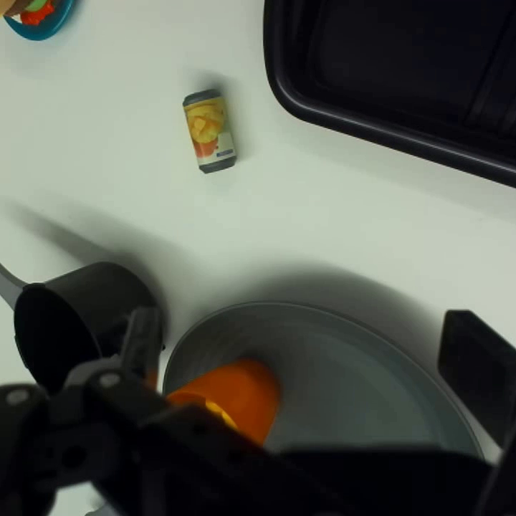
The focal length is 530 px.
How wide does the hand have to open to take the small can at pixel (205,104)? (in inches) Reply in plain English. I'd say 1.1 inches.
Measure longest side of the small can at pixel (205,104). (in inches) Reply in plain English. around 2.1 inches
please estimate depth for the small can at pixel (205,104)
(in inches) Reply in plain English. Its depth is about 13.8 inches.
